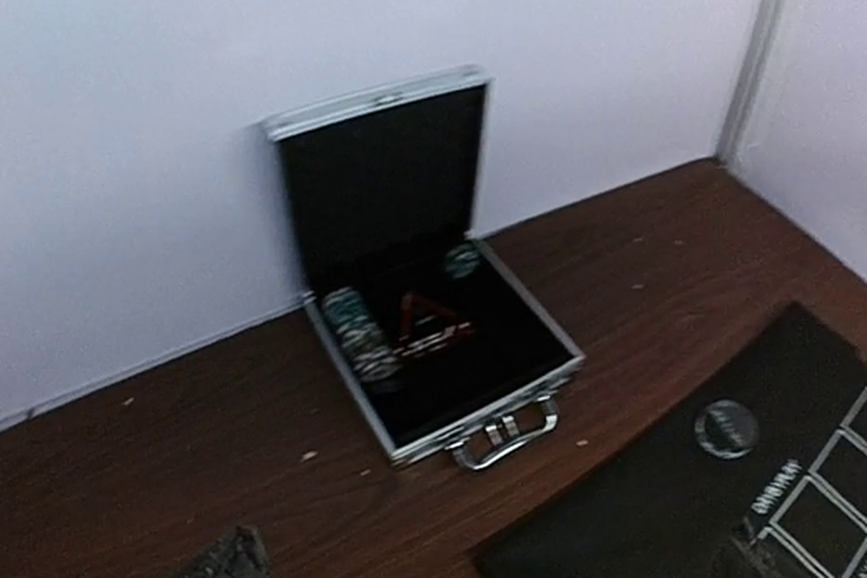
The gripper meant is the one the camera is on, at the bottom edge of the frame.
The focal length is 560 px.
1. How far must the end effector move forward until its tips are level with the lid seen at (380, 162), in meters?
about 0.430 meters
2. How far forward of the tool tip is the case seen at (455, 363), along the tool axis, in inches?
about 15.5 inches
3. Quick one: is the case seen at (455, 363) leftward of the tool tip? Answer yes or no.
yes
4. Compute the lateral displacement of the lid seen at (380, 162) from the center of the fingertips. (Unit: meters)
left by 0.102 meters
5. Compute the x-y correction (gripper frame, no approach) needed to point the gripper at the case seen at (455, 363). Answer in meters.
left by 0.035 meters and down by 0.214 meters
